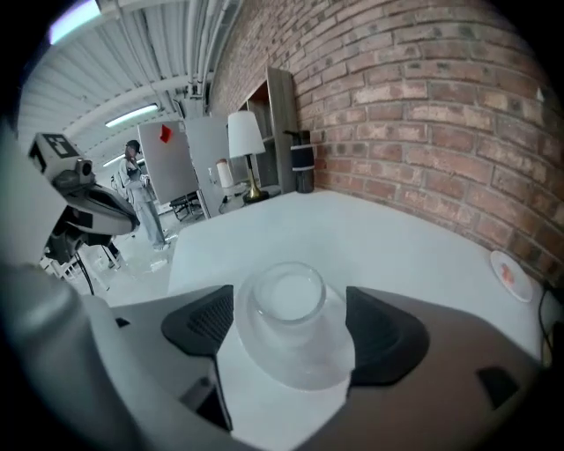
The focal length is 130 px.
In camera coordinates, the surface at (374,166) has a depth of 0.360 meters.
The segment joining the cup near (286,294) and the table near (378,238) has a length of 0.227 meters.
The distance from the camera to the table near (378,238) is 0.255 meters.
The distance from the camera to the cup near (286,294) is 0.179 meters.
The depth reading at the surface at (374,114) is 0.285 meters.
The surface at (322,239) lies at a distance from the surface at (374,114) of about 0.407 meters.
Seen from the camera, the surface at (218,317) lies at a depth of 0.067 meters.
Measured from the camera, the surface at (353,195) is 0.470 meters away.
